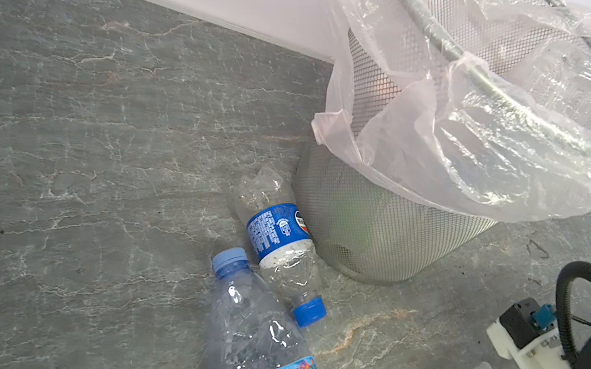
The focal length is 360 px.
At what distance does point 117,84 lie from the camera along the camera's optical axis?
1.574 feet

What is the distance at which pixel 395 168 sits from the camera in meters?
0.249

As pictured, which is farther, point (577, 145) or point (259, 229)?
point (259, 229)

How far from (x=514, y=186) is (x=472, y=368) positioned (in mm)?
299

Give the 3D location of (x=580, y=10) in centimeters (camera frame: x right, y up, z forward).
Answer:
(28.3, 16.2, 32.7)

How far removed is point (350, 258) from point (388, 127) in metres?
0.193

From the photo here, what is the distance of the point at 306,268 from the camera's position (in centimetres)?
36.0

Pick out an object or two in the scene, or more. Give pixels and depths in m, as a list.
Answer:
- bin (368, 217): 0.339 m
- shorter dark-blue-labelled bottle (280, 246): 0.362 m

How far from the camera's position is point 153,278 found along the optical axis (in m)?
0.367

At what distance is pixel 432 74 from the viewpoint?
0.684 ft

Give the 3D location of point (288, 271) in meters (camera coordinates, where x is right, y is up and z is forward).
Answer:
(-0.004, -0.079, 0.356)

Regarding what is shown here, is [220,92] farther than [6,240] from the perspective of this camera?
Yes

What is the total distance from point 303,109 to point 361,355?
0.334 metres

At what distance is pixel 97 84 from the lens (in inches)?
18.53

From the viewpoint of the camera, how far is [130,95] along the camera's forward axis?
1.561 feet

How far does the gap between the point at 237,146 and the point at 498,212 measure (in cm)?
33.6

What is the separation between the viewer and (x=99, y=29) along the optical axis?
0.518 meters

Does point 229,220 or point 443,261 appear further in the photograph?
point 443,261
